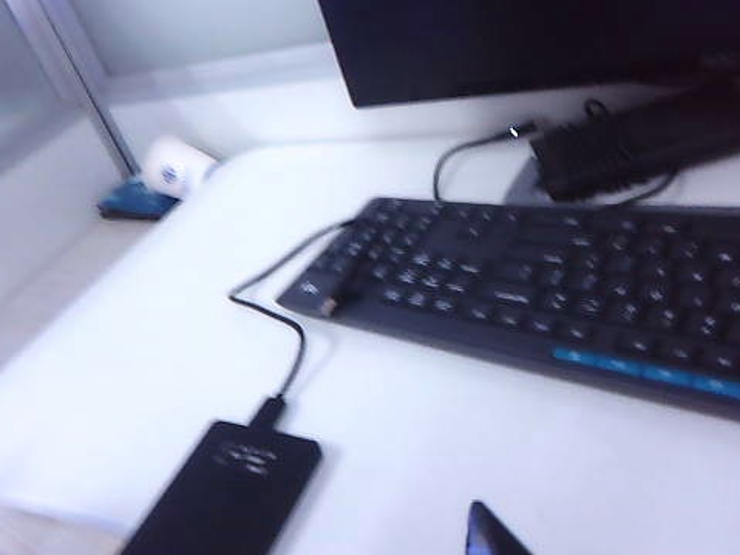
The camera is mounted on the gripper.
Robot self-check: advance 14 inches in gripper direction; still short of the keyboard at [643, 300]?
no
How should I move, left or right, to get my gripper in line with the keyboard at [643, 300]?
right
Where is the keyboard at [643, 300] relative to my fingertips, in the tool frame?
right: 7.7 inches, down: 5.8 inches, forward: 10.1 inches
